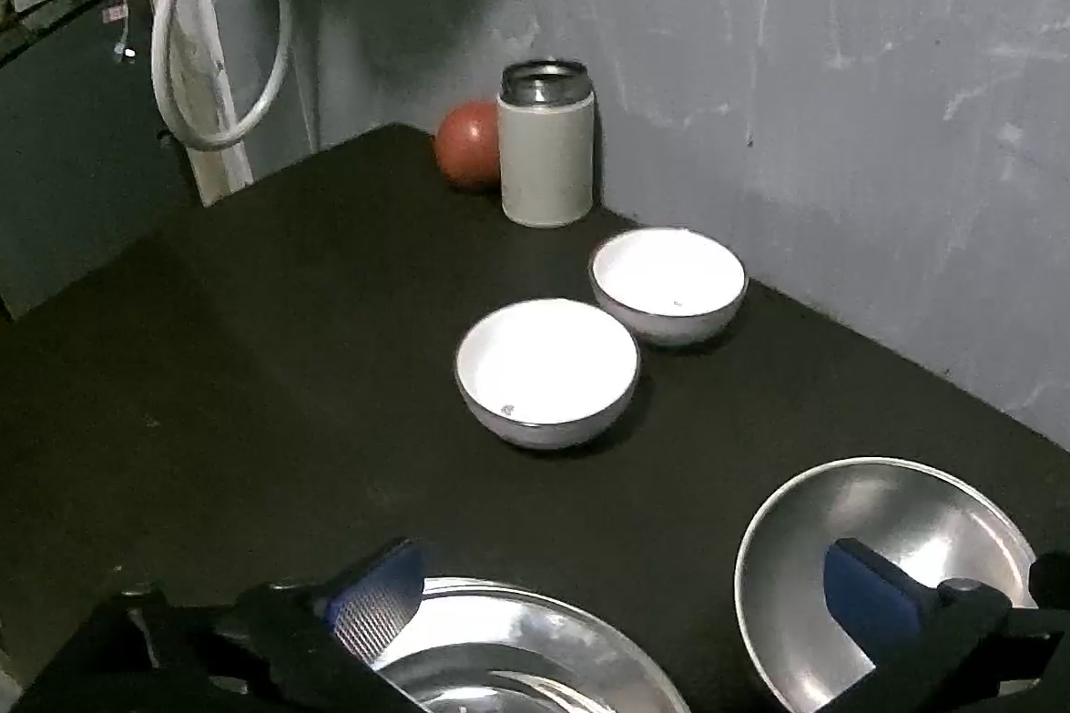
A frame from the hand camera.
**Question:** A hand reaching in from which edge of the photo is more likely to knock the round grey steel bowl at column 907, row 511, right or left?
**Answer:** right

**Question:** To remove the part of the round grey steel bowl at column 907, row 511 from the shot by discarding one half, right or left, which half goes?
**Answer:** right

